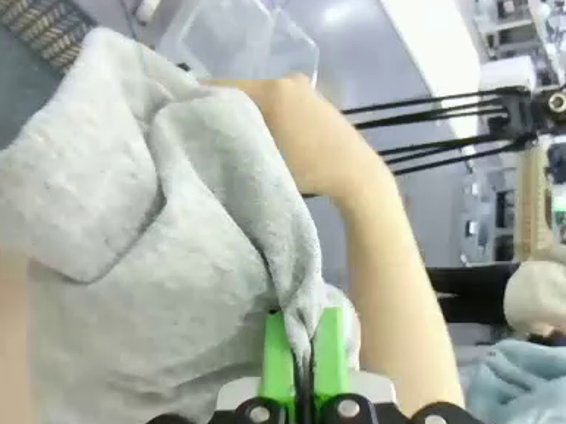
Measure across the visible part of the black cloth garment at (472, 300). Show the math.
Physical span ≈ 29.9 cm
Edge pixels: (472, 267), (472, 322)
Apparent span = 322 - 267 = 55 px
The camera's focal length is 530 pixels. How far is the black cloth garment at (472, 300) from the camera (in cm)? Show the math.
Distance from the camera = focal length × physical span / apparent span = 530 × 29.9 / 55 = 288.1 cm
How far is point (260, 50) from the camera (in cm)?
222.3
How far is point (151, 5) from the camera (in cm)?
183.1
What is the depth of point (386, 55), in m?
3.523
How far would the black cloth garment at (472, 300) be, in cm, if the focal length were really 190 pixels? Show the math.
Distance from the camera = focal length × physical span / apparent span = 190 × 29.9 / 55 = 103.3 cm
